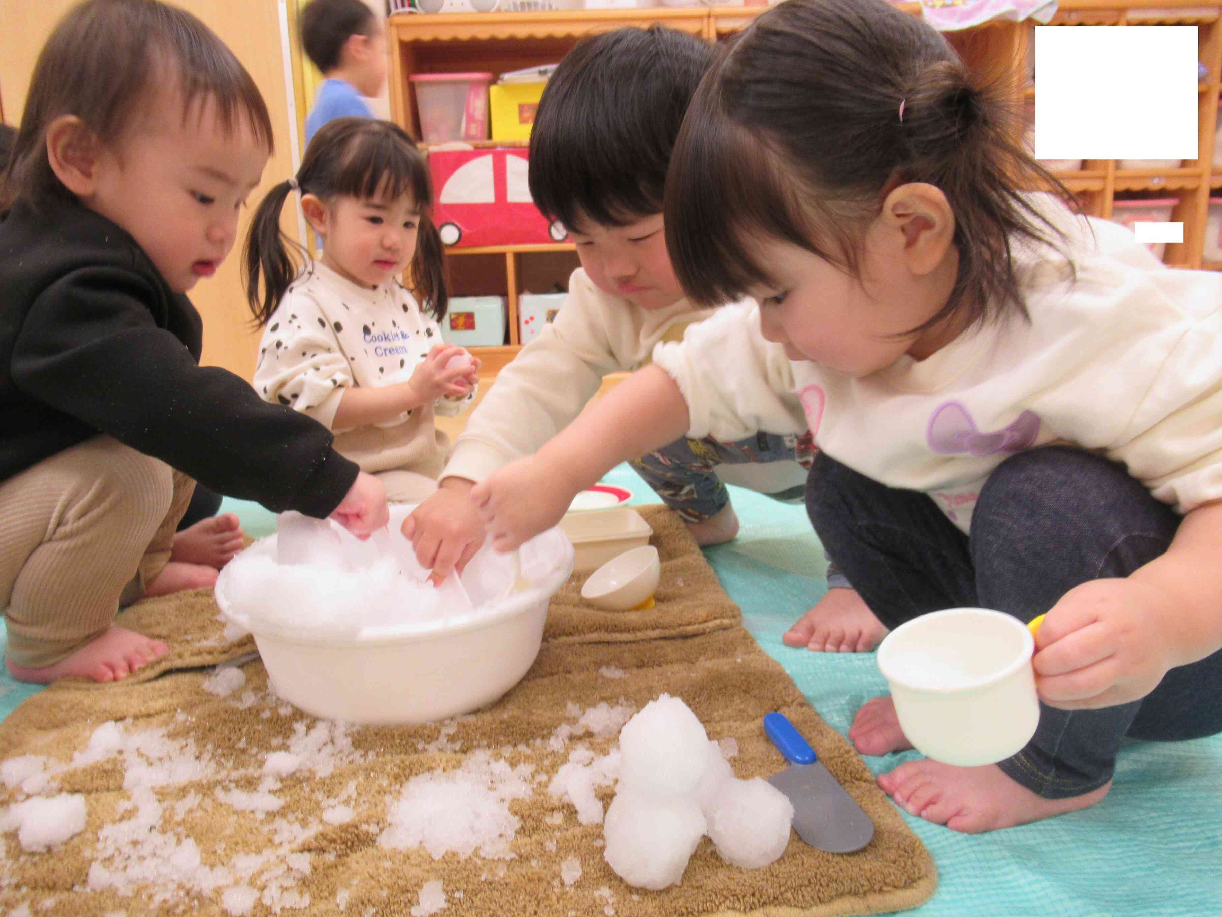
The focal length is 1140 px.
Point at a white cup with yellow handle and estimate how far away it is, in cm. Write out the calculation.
Pixel: (963, 684)
Opposite edges: (913, 619), (1016, 752)
Size in the image = sqrt((1016 - 913)^2 + (752 - 619)^2) = 168 px
Real size ≈ 9.6 cm
Distance = focal length * real size / size in the image = 1140 * 9.6 / 168 = 65.1 cm
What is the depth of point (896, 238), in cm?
73.0
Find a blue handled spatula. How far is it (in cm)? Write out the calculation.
Pixel: (815, 794)
Opposite edges: (765, 714), (852, 851)
Size in the image = sqrt((852 - 765)^2 + (851 - 714)^2) = 162 px
Real size ≈ 11.3 cm
Distance = focal length * real size / size in the image = 1140 * 11.3 / 162 = 79.5 cm
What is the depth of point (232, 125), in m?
0.990
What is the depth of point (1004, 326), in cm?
76.3
